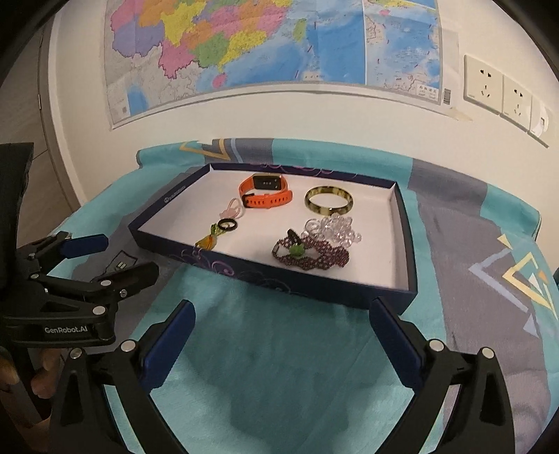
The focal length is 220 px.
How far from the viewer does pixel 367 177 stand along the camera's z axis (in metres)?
0.26

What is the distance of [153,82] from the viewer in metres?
0.36

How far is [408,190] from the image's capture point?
0.913ft

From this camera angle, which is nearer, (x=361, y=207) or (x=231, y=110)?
(x=361, y=207)

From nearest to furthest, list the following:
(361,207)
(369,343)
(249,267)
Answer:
(369,343)
(249,267)
(361,207)

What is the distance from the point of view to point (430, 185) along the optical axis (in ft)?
0.98

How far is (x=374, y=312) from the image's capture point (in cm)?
10.3

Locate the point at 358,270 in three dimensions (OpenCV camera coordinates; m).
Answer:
(0.070, 0.026, 0.184)

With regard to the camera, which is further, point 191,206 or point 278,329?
point 191,206

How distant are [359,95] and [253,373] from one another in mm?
392

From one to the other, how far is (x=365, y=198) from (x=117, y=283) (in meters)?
0.29

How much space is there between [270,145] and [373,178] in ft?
0.67

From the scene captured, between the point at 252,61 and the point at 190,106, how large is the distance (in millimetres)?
182

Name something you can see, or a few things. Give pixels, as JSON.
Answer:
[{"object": "coloured map", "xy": [265, 45]}]

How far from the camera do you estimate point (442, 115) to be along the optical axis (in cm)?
23.3

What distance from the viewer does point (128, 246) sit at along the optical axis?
0.743ft

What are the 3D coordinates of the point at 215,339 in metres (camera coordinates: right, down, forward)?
(-0.049, 0.073, 0.143)

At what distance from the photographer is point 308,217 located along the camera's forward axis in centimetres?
24.6
